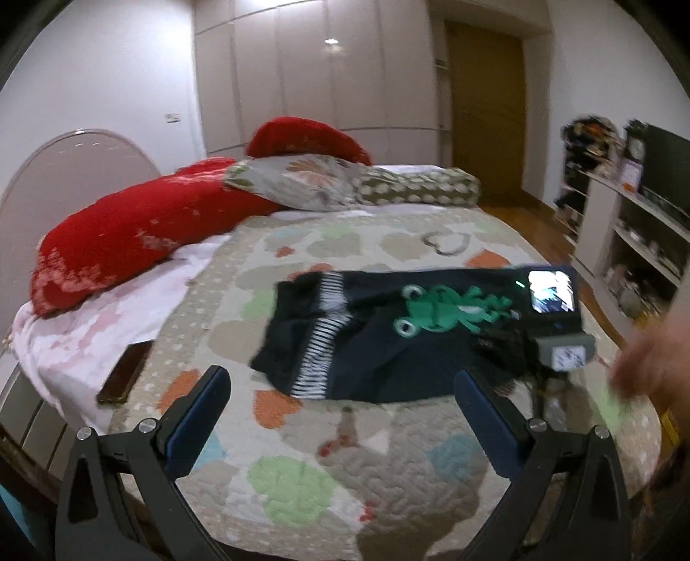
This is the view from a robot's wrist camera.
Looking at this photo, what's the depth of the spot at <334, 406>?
About 11.0 inches from the camera.

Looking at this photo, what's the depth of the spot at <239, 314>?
About 16.9 inches from the camera.

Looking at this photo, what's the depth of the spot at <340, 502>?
About 7.7 inches from the camera.

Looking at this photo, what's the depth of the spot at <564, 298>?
About 8.5 inches from the camera.

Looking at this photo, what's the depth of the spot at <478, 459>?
About 8.1 inches from the camera.

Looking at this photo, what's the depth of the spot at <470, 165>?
About 95.2 inches from the camera.

